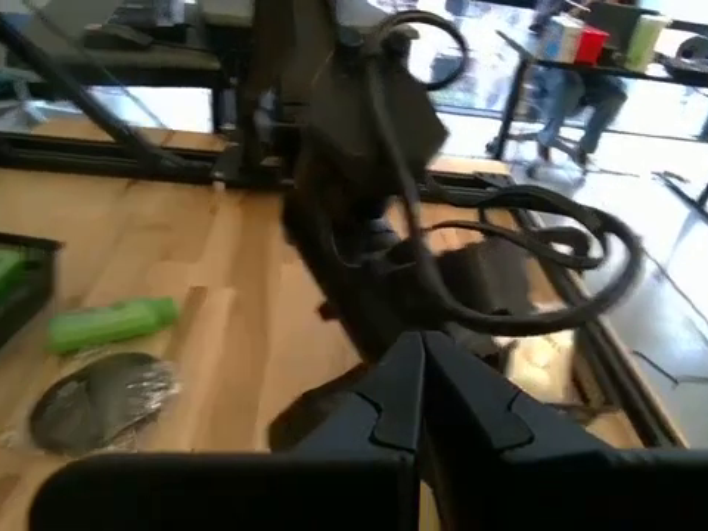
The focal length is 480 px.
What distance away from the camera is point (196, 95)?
987 mm

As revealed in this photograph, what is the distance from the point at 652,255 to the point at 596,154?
1219mm

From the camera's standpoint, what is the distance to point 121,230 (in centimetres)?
56.4

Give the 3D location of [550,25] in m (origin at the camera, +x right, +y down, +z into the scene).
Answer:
(0.908, -1.105, 2.148)

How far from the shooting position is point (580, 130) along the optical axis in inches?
121.17

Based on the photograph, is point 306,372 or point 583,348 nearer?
point 306,372

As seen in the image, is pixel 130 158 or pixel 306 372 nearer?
pixel 306 372

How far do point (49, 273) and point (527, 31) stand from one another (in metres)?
2.707

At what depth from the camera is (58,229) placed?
55.4 cm

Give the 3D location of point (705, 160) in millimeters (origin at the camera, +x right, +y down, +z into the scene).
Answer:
(2655, -796, 3438)

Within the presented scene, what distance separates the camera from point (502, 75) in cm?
336.7

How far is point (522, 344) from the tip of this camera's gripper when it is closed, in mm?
302

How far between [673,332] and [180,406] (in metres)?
2.059

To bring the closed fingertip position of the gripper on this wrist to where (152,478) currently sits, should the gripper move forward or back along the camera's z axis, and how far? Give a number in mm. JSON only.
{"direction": "back", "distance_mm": 73}

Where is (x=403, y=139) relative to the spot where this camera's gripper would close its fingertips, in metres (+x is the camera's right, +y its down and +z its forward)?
(0.005, -0.075, 0.104)

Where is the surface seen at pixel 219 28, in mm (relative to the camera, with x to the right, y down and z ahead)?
(-272, -479, 984)

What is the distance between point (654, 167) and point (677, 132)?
47.3 centimetres

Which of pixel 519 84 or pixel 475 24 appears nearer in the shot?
pixel 519 84

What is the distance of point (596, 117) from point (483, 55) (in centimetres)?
95.1

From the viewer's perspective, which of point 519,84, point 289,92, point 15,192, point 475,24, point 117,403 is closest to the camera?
point 289,92

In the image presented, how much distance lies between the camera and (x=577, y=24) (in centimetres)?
206.3

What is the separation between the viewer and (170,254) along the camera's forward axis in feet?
1.764

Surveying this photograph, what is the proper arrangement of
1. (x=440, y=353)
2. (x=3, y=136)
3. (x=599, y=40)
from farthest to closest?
(x=599, y=40), (x=3, y=136), (x=440, y=353)

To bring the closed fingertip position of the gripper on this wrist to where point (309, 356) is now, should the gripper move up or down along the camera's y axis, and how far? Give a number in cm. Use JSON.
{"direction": "down", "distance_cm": 6.3}

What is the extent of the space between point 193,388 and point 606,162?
3.604 meters

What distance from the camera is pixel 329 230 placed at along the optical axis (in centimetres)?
25.3

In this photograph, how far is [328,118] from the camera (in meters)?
0.207
